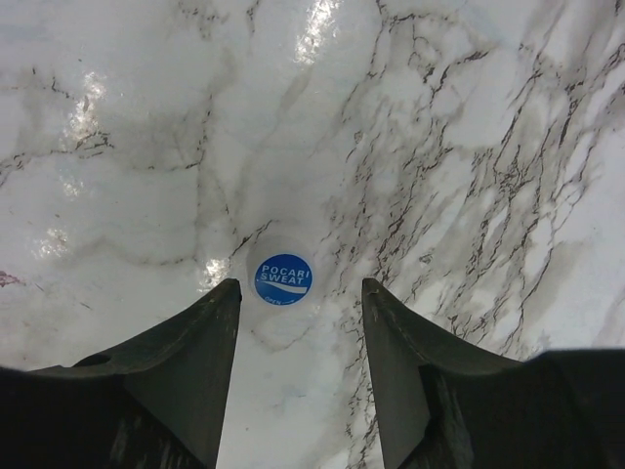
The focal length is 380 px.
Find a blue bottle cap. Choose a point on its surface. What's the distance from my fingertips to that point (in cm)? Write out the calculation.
Where the fingertips would meet: pixel (299, 287), depth ≈ 14.9 cm
Blue bottle cap: pixel (282, 278), depth ≈ 16.0 cm
Ahead = object depth - fingertip depth = 16.0 - 14.9 = 1.1 cm
Right of the fingertips ≈ -0.7 cm
Down from the fingertips ≈ -0.2 cm
Total distance = √(ahead² + right² + down²) = √(1.1² + (-0.7)² + (-0.2)²) = 1.3 cm
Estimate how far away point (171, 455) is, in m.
0.079
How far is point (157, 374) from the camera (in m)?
0.072
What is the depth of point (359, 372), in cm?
20.8
